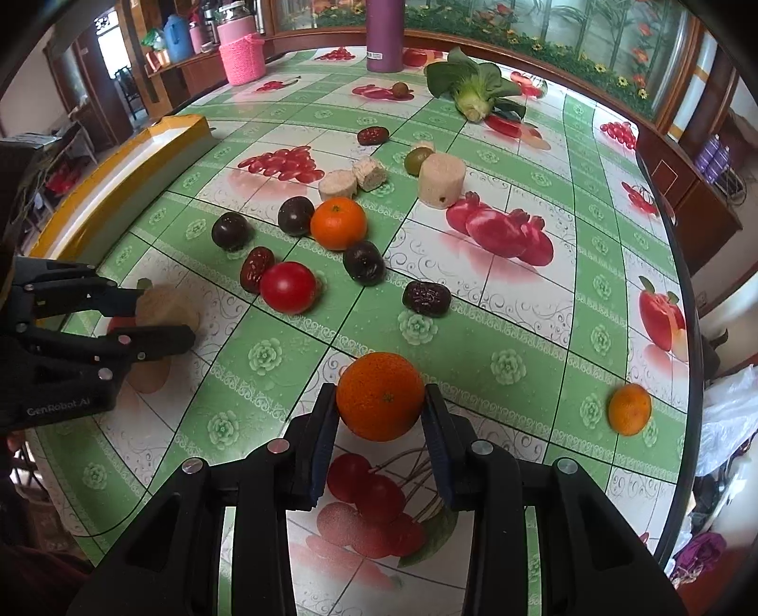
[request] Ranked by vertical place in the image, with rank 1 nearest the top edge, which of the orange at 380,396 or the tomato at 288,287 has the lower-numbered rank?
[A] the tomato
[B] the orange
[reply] [A] the tomato
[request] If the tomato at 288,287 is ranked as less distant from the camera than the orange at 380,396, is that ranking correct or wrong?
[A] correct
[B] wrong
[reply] [B] wrong
